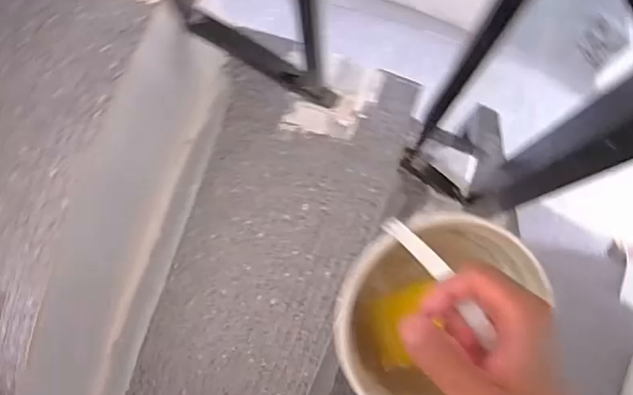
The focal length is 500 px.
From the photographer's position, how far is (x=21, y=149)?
44.0 centimetres

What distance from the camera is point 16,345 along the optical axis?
0.414 meters

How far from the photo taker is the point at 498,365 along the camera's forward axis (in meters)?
0.221

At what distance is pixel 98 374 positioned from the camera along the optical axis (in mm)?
603

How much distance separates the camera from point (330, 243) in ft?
2.070

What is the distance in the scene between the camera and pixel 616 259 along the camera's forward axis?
1855 mm

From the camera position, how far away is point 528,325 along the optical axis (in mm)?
224

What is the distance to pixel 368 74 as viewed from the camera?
0.666 metres
